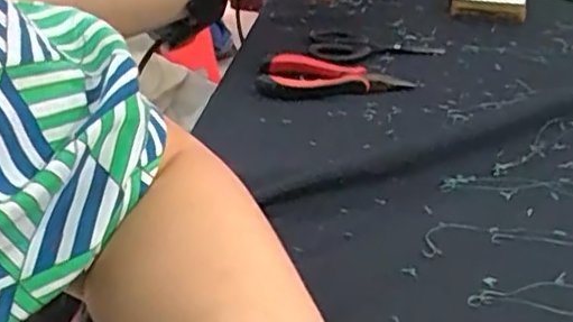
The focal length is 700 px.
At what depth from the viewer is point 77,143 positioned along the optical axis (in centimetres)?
24.9

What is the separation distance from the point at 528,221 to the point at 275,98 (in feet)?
0.698

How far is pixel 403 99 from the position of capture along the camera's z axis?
0.535 m

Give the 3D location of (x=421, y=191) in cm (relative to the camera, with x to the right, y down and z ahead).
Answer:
(8.3, 1.9, 43.2)

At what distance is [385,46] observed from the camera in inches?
23.74

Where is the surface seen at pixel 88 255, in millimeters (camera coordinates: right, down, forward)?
(-72, 34, 259)

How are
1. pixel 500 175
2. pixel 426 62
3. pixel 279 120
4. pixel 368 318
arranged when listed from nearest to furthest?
pixel 368 318 → pixel 500 175 → pixel 279 120 → pixel 426 62

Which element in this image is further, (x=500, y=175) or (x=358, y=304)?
(x=500, y=175)

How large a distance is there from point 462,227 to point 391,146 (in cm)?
9.8

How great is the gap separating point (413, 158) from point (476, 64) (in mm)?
172

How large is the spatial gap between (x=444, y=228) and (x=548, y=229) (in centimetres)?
6.3

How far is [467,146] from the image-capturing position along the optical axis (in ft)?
1.560

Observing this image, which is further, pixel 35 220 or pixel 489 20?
pixel 489 20

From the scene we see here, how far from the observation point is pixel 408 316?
13.48 inches

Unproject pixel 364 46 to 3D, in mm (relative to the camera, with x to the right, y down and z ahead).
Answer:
(66, -96, 590)

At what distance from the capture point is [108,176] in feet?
0.860

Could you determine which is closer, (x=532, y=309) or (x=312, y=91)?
(x=532, y=309)

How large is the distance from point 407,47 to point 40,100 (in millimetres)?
409

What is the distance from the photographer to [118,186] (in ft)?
0.857

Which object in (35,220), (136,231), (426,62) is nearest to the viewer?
(35,220)

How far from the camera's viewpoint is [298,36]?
645mm

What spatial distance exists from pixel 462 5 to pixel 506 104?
183 mm

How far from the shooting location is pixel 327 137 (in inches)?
18.94
